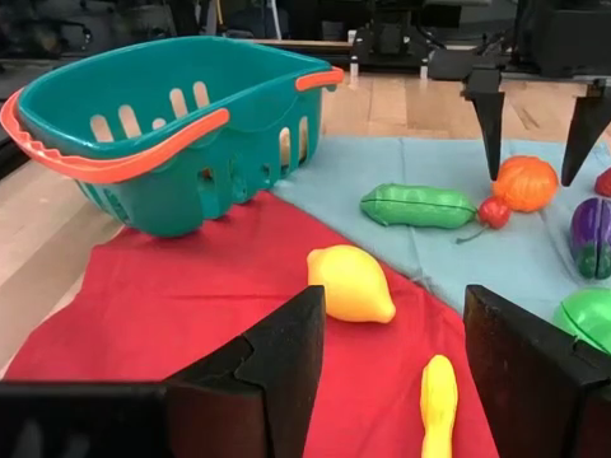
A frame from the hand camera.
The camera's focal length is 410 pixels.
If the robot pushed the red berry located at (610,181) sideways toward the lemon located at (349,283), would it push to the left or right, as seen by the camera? Left
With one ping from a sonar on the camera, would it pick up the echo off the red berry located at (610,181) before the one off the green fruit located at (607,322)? No
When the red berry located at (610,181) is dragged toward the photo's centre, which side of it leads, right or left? Left
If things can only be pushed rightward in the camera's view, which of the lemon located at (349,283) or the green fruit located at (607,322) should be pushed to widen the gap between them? The green fruit
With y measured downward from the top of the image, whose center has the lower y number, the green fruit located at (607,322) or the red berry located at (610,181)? The red berry
